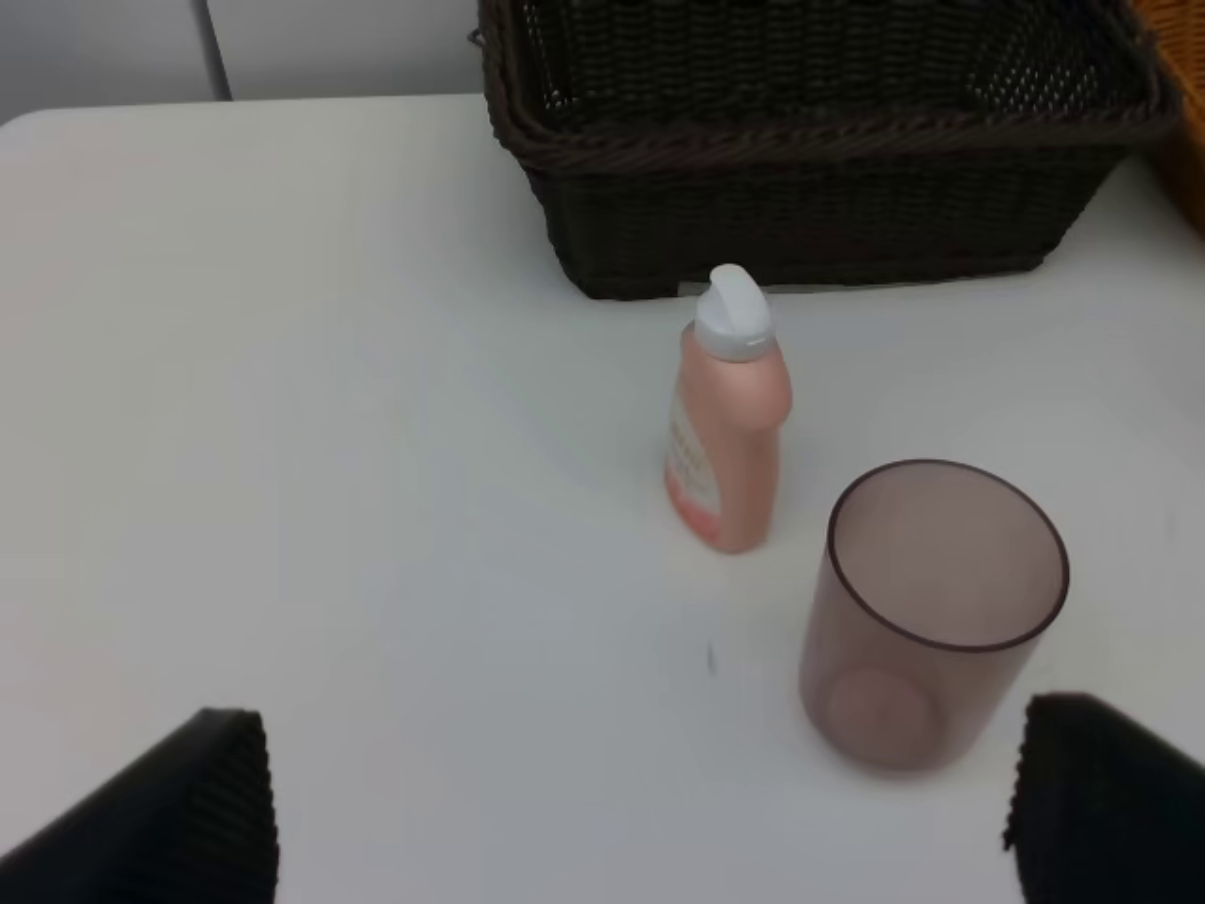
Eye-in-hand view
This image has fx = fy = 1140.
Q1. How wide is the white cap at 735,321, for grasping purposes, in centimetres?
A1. Approximately 2.5 cm.

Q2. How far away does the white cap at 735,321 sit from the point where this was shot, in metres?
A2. It's about 0.390 m away.

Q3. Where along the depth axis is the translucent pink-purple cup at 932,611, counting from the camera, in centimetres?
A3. Close to 40.5 cm.

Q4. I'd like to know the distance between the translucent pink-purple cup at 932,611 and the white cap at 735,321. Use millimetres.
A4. Straight line: 124 mm.

